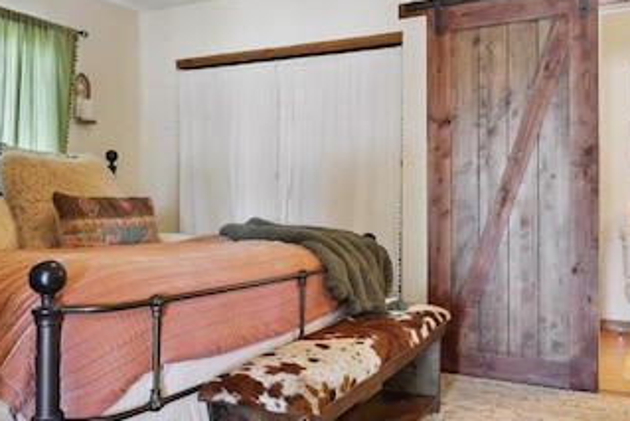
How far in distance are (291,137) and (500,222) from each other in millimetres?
1525

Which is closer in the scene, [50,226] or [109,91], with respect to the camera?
[50,226]

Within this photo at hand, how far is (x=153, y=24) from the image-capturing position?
4496 millimetres

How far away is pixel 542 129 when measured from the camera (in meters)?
3.23

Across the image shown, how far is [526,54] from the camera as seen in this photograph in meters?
3.26

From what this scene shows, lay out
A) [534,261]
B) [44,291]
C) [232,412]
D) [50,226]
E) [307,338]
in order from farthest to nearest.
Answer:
[534,261]
[50,226]
[307,338]
[232,412]
[44,291]

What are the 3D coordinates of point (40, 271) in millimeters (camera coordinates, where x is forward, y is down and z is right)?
(1231, 132, -591)

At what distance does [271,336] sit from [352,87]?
216 cm

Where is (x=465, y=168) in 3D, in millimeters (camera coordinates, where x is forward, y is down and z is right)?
(3415, -244, 883)

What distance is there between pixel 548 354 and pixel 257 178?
2.18 meters

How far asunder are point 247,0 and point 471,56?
5.54ft

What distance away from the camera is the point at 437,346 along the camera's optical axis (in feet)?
9.01

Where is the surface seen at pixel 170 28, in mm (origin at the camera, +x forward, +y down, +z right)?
(4420, -1398, -1112)

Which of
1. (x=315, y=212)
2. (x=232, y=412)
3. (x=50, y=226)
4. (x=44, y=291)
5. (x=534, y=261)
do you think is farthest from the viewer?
(x=315, y=212)

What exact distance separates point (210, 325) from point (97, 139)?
2.87 meters

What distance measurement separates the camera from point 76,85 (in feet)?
13.0

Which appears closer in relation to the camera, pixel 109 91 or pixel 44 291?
pixel 44 291

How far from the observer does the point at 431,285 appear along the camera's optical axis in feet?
11.4

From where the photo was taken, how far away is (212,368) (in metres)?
1.79

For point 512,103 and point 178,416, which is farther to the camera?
point 512,103

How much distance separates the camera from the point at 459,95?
344 centimetres

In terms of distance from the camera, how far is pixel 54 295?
1.28m

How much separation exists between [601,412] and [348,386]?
1640 millimetres
